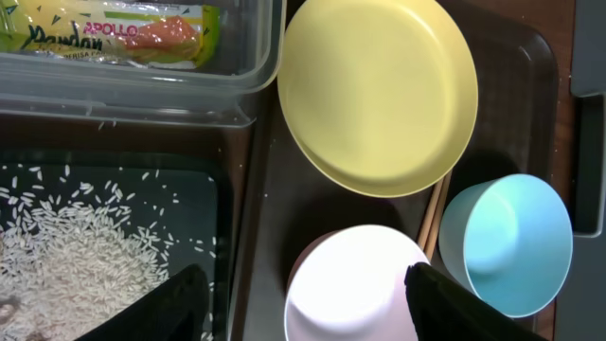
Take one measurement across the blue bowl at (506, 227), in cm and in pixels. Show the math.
True span ≈ 11.4 cm
Opposite edges: (454, 198), (564, 277)
Apparent span = √((564 - 454)² + (277 - 198)²) = 135 px
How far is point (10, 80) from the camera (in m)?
0.191
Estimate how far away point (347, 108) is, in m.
0.263
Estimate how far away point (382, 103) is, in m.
0.271
